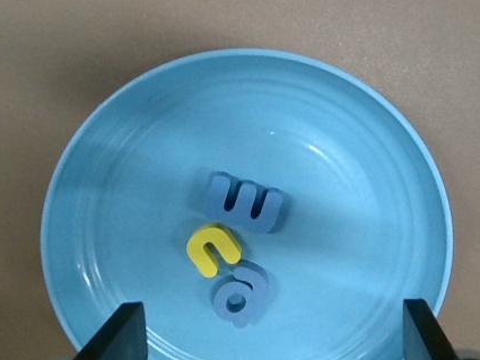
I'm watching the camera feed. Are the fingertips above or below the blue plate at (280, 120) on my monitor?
below

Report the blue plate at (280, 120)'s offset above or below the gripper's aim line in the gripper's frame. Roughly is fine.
7 centimetres up

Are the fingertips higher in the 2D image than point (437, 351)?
yes

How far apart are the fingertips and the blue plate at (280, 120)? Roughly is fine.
9 centimetres

